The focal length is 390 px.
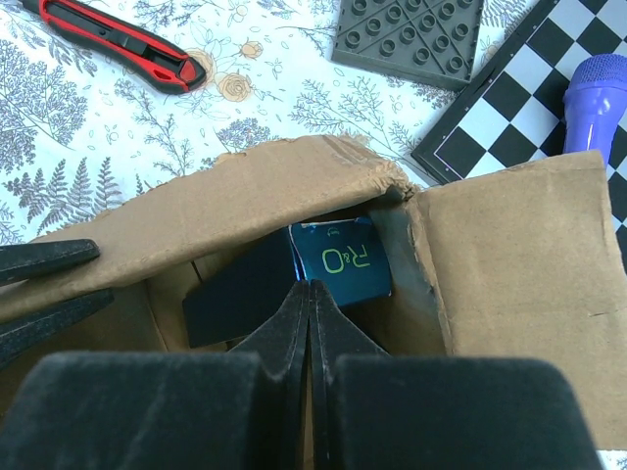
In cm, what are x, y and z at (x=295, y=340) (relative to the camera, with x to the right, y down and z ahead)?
(-0.4, 2.3, 8.8)

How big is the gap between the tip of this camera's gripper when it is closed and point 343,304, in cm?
1.8

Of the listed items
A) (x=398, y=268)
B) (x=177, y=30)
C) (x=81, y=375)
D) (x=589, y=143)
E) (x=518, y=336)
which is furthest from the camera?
(x=177, y=30)

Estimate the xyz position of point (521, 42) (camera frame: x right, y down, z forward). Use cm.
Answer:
(19.4, -18.4, 35.6)

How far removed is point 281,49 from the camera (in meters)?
0.354

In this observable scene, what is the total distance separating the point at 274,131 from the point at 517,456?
0.343 m

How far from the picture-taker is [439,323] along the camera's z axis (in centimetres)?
13.1

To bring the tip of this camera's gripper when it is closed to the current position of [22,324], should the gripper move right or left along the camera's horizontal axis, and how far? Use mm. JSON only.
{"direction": "left", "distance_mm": 76}

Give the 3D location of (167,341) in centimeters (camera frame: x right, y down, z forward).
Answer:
(-11.5, 8.0, 30.1)

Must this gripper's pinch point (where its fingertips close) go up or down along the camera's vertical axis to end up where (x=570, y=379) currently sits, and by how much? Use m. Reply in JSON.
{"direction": "down", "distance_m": 0.023}

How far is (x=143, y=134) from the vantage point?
1.106 ft

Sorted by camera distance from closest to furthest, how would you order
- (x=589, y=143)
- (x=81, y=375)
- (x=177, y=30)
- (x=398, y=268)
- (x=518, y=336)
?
(x=81, y=375) → (x=518, y=336) → (x=398, y=268) → (x=589, y=143) → (x=177, y=30)

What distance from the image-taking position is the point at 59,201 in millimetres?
327

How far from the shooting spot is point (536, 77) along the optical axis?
355mm

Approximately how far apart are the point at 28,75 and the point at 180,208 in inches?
12.04

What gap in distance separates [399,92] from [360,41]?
0.191ft

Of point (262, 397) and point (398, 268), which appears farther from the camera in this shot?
point (398, 268)

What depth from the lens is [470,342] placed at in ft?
0.408

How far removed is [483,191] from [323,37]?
296 mm

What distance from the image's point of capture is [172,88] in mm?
332

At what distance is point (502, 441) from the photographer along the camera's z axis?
2.9cm

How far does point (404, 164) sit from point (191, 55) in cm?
21.8

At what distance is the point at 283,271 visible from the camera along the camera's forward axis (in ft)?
0.531

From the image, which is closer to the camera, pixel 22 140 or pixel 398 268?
pixel 398 268

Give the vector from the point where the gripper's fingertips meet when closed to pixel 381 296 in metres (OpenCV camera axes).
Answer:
(0.031, 0.006, 0.019)

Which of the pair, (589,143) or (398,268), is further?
(589,143)

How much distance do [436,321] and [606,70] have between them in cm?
31.6
